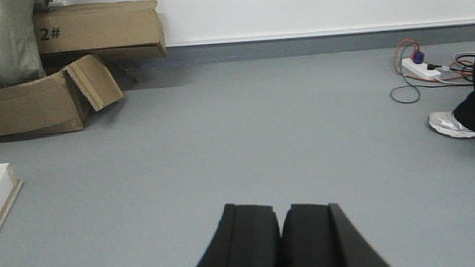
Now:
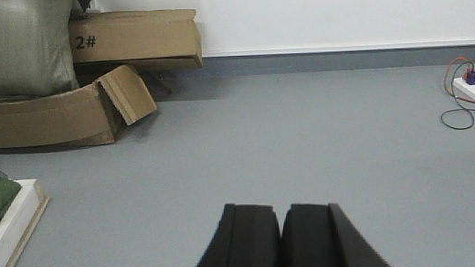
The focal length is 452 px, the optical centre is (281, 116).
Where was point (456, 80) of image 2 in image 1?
[404, 60]
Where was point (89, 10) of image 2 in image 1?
[51, 3]
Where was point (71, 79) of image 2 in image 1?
[38, 68]
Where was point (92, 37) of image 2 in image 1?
[56, 29]
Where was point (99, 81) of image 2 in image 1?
[65, 70]
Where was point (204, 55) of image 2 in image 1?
[167, 44]
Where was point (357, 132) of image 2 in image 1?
[315, 109]
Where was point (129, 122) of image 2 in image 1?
[97, 109]
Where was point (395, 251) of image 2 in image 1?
[348, 209]
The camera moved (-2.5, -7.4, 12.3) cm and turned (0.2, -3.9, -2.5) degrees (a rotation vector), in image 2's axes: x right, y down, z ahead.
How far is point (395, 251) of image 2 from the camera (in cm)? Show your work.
Same point in image 1: (348, 209)
Lens distortion: small
With the camera's turn undone = (348, 209) rotated by (-0.2, 3.9, 2.5) degrees = (376, 215)
Shift in y = 215 − 251 = -36 px
Pixels from centre = 215 − 116 = 99 px
Depth = (focal length × move down − pixels from centre × move ahead) / shift = (452 × (-7.4) − 99 × 12.3) / (-36) = (-3344.8 − 1217.7) / (-36) = -4562.5 / (-36) = 126.7 cm
